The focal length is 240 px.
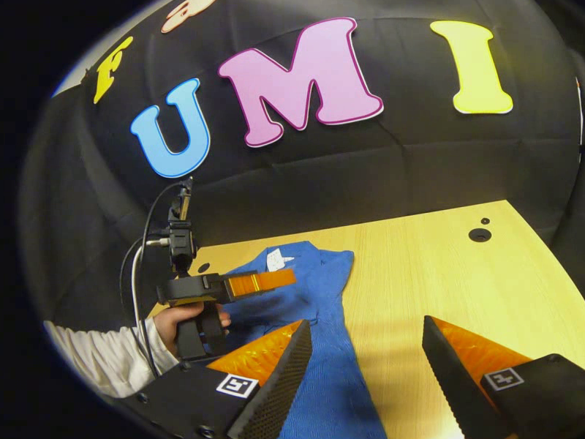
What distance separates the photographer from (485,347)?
0.067 m

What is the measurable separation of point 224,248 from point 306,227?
0.363 meters

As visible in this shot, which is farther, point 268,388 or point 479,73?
point 479,73

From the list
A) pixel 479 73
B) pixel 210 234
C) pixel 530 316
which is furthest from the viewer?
pixel 210 234

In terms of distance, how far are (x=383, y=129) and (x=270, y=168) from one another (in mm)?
314

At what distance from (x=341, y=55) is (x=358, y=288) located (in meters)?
0.566

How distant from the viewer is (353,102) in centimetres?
44.1

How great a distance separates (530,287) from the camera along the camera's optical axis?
0.231m

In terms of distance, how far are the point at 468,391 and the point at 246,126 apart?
65.0cm

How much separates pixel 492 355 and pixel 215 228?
89.3cm

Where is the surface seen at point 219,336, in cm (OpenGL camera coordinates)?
(-11.2, -17.6, -27.6)

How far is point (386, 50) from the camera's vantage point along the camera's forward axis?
33.9 cm

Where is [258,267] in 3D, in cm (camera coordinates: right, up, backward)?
(-10.2, -15.3, -65.9)

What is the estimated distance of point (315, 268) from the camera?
546mm

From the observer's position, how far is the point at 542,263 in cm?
24.9

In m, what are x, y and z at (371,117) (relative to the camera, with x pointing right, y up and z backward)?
(0.160, 0.260, -0.453)

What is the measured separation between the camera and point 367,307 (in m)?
0.391

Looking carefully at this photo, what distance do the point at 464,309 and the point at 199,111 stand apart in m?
0.810

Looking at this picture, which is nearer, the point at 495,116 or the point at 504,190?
the point at 495,116

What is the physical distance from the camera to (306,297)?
18.43 inches

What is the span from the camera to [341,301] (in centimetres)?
42.2

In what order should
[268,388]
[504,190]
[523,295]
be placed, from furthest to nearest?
[504,190]
[523,295]
[268,388]

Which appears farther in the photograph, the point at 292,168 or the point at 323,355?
the point at 292,168
